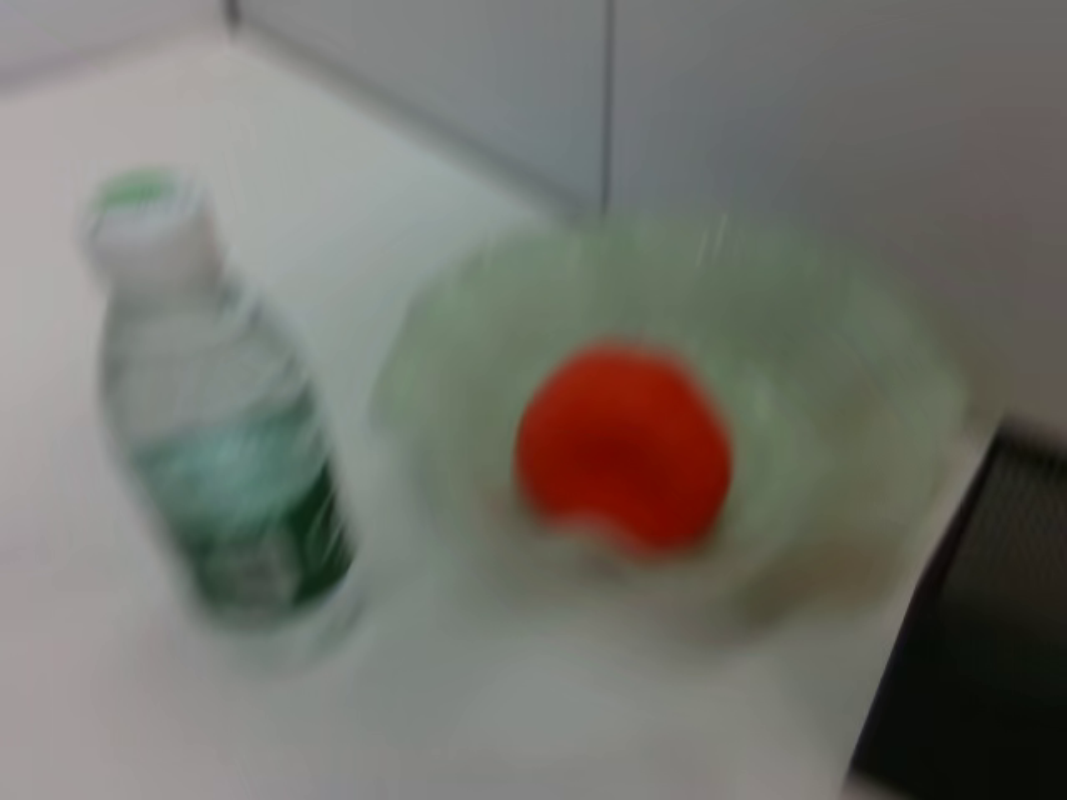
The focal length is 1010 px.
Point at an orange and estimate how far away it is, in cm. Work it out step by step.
Position in the image: (621, 440)
Edge pixels: (527, 405), (728, 486)
Size in pixels = √((728 − 527)² + (486 − 405)²) = 217 px
Real size ≈ 7.9 cm
Depth = focal length × real size ÷ size in pixels = 1010 × 7.9 ÷ 217 = 36.8 cm
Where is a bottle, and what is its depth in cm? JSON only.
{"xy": [225, 484], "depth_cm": 28.7}
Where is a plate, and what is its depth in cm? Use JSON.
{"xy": [834, 350], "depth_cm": 42.1}
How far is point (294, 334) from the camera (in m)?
0.50
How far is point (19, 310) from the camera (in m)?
0.52
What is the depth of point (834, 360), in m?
0.42
